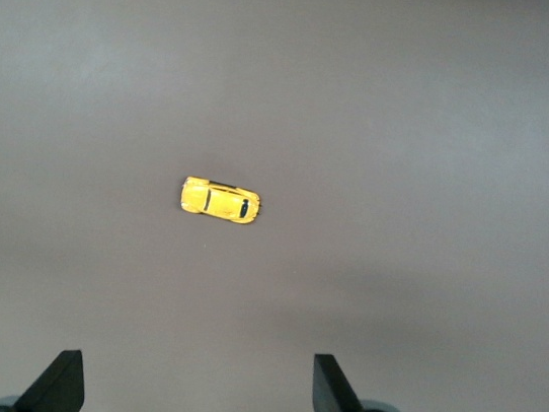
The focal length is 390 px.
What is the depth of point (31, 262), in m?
0.577
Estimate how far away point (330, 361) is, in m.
0.141
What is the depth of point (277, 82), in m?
0.514
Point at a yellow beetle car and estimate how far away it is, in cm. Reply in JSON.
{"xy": [235, 204], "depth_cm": 51.5}
